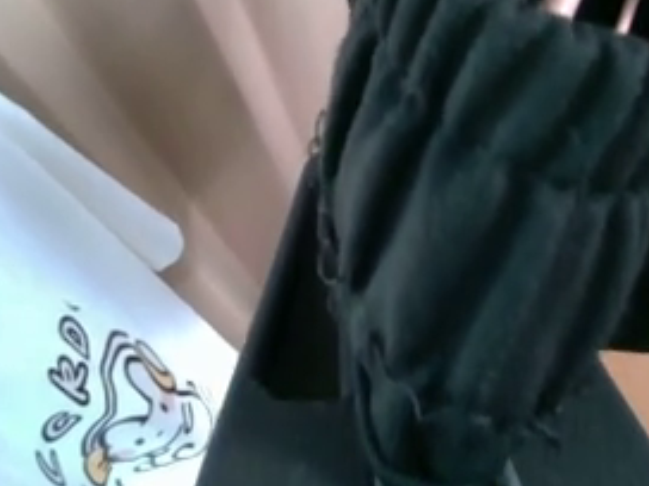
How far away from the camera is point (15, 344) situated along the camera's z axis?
500mm

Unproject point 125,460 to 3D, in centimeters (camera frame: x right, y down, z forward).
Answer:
(-16.9, 18.4, 66.9)

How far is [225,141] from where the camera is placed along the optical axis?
3.413 feet

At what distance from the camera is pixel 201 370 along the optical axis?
806mm

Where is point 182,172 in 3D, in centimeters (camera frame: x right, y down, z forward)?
(-18.4, -9.2, 99.9)

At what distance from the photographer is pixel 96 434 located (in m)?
0.600

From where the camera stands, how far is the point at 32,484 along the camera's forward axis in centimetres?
49.0

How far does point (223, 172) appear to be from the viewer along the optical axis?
1.068 m

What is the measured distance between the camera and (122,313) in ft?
2.232

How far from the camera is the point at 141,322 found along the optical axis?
709 mm

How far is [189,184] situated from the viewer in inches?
40.37

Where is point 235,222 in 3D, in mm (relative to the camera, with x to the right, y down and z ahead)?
(-133, -32, 1147)
